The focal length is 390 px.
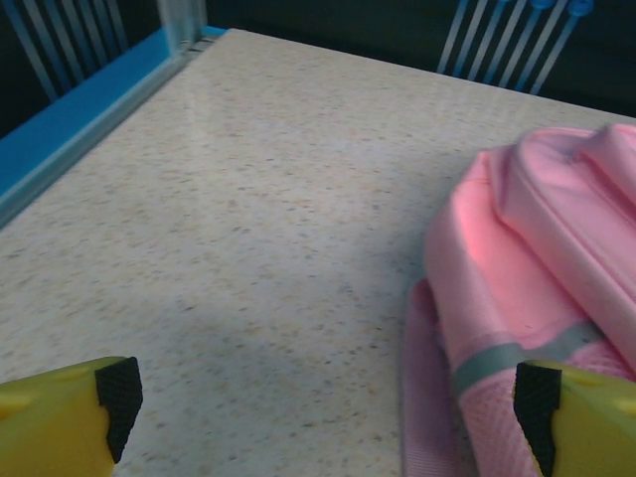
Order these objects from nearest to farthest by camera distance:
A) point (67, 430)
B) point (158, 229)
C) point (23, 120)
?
1. point (67, 430)
2. point (158, 229)
3. point (23, 120)

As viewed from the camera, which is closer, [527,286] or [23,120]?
[527,286]

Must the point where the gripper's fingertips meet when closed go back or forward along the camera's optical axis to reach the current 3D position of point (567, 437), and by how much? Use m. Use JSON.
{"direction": "back", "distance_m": 0.019}

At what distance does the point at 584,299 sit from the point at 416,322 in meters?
0.091

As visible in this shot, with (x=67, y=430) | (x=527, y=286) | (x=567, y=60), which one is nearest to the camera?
(x=67, y=430)

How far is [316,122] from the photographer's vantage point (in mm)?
350

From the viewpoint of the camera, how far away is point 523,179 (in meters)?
0.174

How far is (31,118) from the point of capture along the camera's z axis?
0.328 metres

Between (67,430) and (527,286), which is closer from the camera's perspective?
(67,430)

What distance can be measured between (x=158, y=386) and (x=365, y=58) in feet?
1.330

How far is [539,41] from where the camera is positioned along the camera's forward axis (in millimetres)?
411

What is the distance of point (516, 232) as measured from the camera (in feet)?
0.587

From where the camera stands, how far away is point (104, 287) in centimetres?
22.0

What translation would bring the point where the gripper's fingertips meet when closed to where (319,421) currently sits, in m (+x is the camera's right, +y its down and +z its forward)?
(-0.001, 0.053, 0.090)

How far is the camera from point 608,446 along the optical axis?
0.064 metres

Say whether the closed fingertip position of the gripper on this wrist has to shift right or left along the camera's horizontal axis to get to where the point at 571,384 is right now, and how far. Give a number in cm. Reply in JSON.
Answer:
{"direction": "right", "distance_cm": 4.9}

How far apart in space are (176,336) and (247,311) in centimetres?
4.0

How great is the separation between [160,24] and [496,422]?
19.99 inches

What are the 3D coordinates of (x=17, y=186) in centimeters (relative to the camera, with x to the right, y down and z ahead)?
(-21.0, -3.6, 26.7)

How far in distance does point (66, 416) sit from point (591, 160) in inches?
8.15

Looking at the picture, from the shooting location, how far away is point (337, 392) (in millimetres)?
194

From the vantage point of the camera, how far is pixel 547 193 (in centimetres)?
16.5

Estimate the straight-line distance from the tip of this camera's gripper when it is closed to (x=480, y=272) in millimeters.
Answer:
104

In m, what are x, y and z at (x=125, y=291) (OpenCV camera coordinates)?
(-0.110, 0.031, 0.219)

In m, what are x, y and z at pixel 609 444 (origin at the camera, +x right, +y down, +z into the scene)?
(0.048, 0.034, 0.063)

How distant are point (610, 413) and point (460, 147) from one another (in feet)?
1.031
